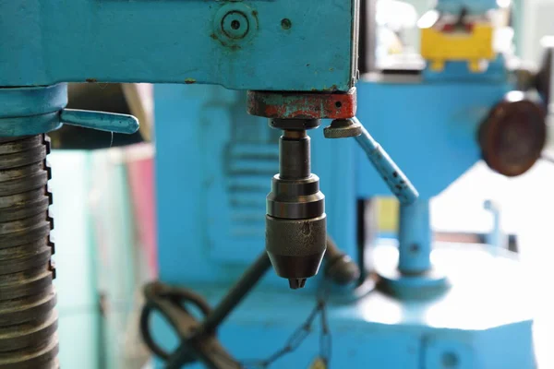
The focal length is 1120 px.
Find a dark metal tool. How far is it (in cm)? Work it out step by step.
Pixel: (295, 208)
Endpoints: (294, 119), (295, 287)
Size in the image = √((295 − 294)² + (287 − 119)²) = 168 px
Actual size ≈ 16.5 cm
Depth = focal length × actual size ÷ size in the image = 1120 × 16.5 ÷ 168 = 110.0 cm
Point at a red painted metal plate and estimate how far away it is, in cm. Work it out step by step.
Pixel: (302, 104)
Endpoints: (247, 104), (356, 105)
Size in the image = √((356 − 247)² + (105 − 104)²) = 109 px
Actual size ≈ 10.4 cm
Depth = focal length × actual size ÷ size in the image = 1120 × 10.4 ÷ 109 = 106.9 cm
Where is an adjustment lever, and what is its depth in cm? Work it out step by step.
Pixel: (375, 158)
Endpoints: (337, 119), (415, 199)
Size in the image = √((415 − 337)² + (199 − 119)²) = 112 px
Actual size ≈ 11.8 cm
Depth = focal length × actual size ÷ size in the image = 1120 × 11.8 ÷ 112 = 118.0 cm
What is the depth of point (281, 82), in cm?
106.2
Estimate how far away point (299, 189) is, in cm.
110.0
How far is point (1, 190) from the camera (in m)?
1.111
